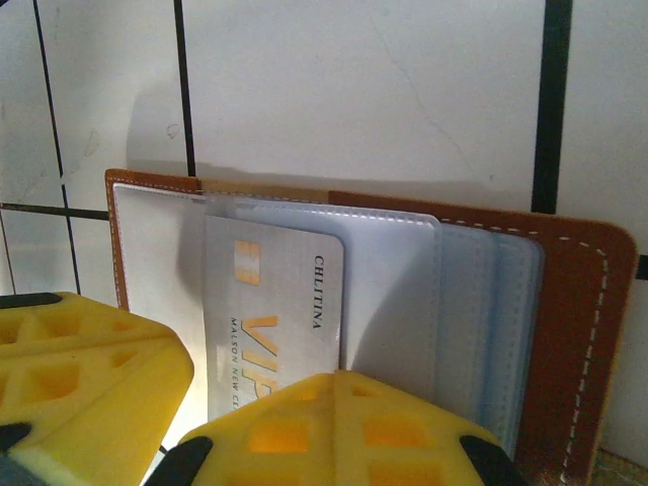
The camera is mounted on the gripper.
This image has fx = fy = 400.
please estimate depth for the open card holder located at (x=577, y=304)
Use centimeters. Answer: Maybe 6.6 centimeters.
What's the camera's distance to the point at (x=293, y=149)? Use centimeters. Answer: Estimated at 10.0 centimeters.
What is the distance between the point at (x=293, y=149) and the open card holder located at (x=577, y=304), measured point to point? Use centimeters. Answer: Somewhere around 7.0 centimeters.
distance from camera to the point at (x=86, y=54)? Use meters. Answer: Roughly 0.153 meters from the viewpoint.
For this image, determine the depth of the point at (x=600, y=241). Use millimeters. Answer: Roughly 63 millimeters from the viewpoint.
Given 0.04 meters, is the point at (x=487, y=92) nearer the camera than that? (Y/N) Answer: N
